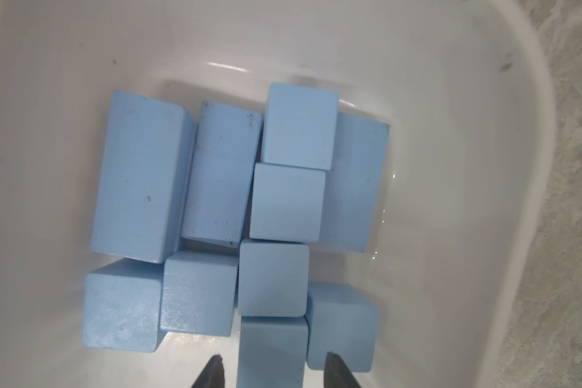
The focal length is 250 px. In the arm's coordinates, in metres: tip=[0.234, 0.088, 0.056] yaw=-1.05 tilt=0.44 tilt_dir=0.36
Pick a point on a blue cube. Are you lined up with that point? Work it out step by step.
Blue cube: pixel (269, 353)
Where the gripper would land: (273, 348)
Error right in the image: about -0.002 m
Error up in the image: about -0.002 m
Image right, in the arm's axes = (cos(yaw), sin(yaw)) = (cos(-1.05), sin(-1.05)) = (0.498, -0.867)
Image up, in the arm's axes = (-sin(yaw), cos(yaw)) = (0.867, 0.498)
Move = error right * image right + error up * image up = -0.002 * (0.498, -0.867) + (-0.002) * (0.867, 0.498) = (-0.003, 0.001) m
New position = tip + move = (0.234, 0.088) + (-0.003, 0.001) = (0.231, 0.089) m
Length of the move = sqrt((-0.003)^2 + 0.001^2) = 0.003 m
Lined up (within 0.02 m)? 0.003 < 0.02, so yes
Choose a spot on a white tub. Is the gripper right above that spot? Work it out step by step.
White tub: pixel (47, 48)
Where the gripper would land: (273, 348)
Error right in the image: about -0.071 m
Error up in the image: about 0.102 m
Image right, in the arm's axes = (cos(yaw), sin(yaw)) = (cos(-1.05), sin(-1.05)) = (0.498, -0.867)
Image up, in the arm's axes = (-sin(yaw), cos(yaw)) = (0.867, 0.498)
Move = error right * image right + error up * image up = -0.071 * (0.498, -0.867) + 0.102 * (0.867, 0.498) = (0.053, 0.112) m
New position = tip + move = (0.234, 0.088) + (0.053, 0.112) = (0.287, 0.200) m
Length of the move = sqrt(0.053^2 + 0.112^2) = 0.124 m
Lined up (within 0.02 m)? 0.124 >= 0.02, so no
